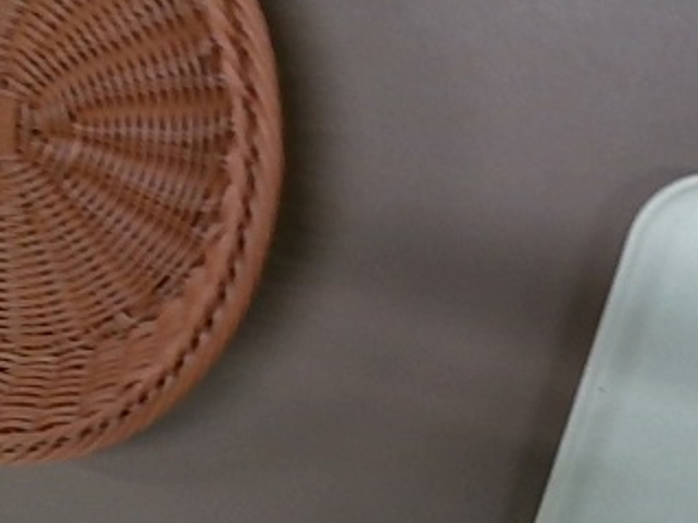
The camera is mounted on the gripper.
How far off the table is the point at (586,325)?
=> ~0 mm.
